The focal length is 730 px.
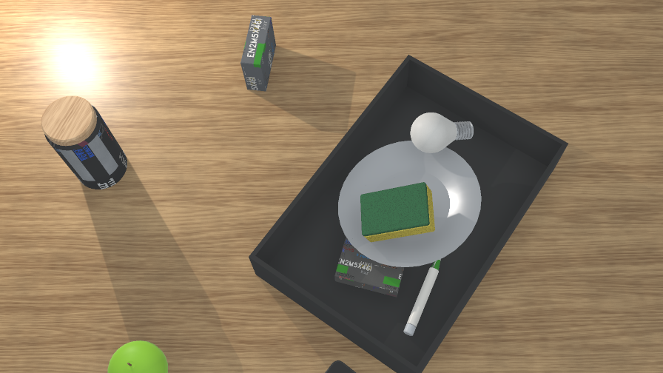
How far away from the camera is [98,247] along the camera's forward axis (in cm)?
103.8

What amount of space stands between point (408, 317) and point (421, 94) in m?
0.35

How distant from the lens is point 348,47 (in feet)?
3.83

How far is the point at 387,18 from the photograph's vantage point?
1.19 meters

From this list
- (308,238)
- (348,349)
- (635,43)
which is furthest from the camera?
(635,43)

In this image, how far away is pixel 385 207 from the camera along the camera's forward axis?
965 millimetres

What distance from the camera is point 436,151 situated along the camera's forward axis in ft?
3.30

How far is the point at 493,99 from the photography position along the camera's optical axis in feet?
3.67

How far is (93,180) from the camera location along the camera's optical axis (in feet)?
3.42

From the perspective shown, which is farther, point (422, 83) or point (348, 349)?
point (422, 83)

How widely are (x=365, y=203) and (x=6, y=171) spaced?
0.55m

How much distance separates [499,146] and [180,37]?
0.54 m

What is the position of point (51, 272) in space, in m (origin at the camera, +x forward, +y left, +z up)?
(1.024, 0.393, -0.121)

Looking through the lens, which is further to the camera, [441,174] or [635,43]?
[635,43]

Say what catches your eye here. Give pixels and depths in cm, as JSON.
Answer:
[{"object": "box", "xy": [258, 52], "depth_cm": 107.9}, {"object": "plate", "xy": [405, 169], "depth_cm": 104.1}, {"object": "jar", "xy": [83, 142], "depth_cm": 95.8}, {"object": "marker", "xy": [422, 298], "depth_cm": 97.4}]

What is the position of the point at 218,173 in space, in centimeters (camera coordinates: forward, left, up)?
(108.0, 16.7, 1.9)

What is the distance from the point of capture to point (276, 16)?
3.927 ft

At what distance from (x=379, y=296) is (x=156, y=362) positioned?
30.4cm
